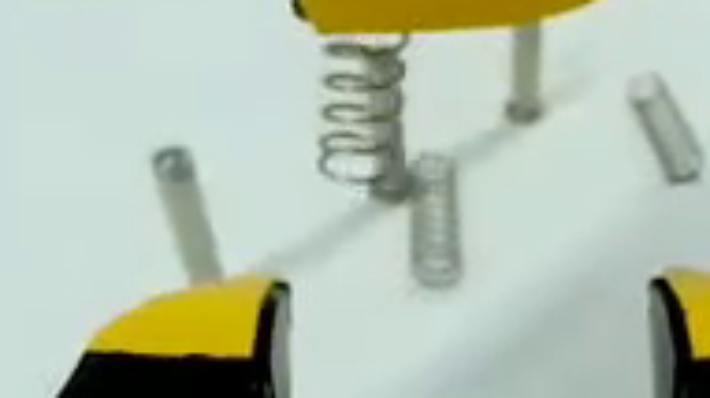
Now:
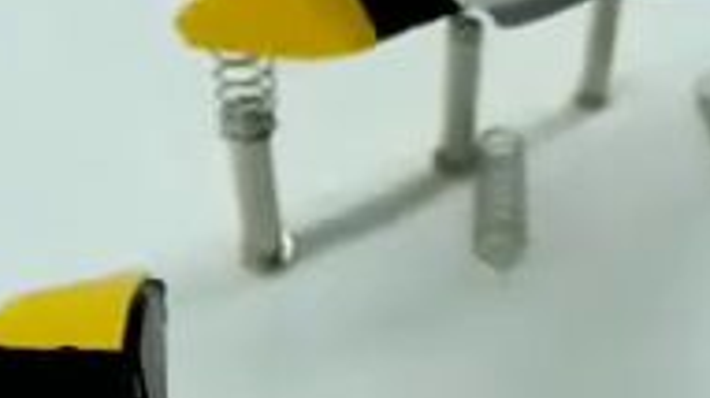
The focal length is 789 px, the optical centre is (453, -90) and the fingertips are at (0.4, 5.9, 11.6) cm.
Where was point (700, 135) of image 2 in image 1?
[635, 139]
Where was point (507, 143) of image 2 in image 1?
[438, 167]
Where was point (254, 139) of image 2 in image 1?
[184, 184]
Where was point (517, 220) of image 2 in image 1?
[453, 242]
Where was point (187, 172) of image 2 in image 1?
[129, 221]
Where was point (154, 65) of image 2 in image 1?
[103, 115]
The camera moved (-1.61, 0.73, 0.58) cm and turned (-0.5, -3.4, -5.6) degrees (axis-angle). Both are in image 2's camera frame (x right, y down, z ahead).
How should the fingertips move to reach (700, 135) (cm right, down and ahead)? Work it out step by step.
In image 1: (635, 139)
Lens distortion: too large to triangulate
Depth ≈ 28.2 cm
Right of the camera ≈ 9.4 cm
Down from the camera ≈ 8.6 cm
From the fingertips = (right, down, depth) − fingertips = (9.4, 8.6, 28.2) − (0.4, 5.9, 11.6) = (9.0, 2.7, 16.6) cm
If I closed now, would that point be between the fingertips? no
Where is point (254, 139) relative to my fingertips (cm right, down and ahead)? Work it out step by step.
In image 1: (184, 184)
Lens distortion: too large to triangulate
Depth ≈ 19.2 cm
Right of the camera ≈ -5.1 cm
Down from the camera ≈ 5.9 cm
From the fingertips = (right, down, depth) − fingertips = (-5.1, 5.9, 19.2) − (0.4, 5.9, 11.6) = (-5.5, 0.0, 7.6) cm
If I closed now, would that point be between the fingertips? no
